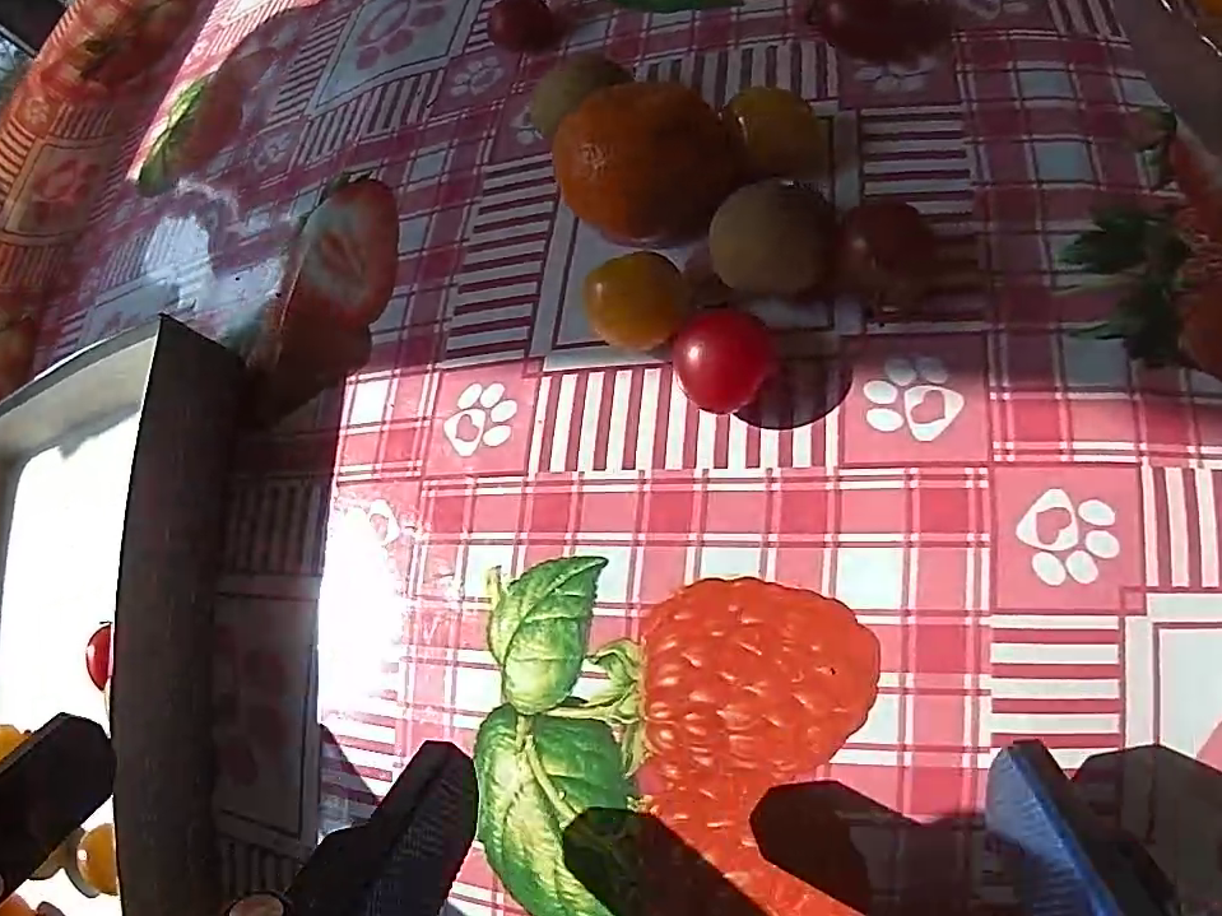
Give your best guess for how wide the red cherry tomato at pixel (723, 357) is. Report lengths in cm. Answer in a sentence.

A grasp on the red cherry tomato at pixel (723, 357) requires a jaw opening of about 2.0 cm.

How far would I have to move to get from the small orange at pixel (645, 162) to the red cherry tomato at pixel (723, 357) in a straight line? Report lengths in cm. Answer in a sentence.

The estimated distance from the red cherry tomato at pixel (723, 357) to the small orange at pixel (645, 162) is 4.7 cm.

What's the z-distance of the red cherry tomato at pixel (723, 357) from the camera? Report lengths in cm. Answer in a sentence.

The red cherry tomato at pixel (723, 357) appears at a camera distance of 14.6 cm.

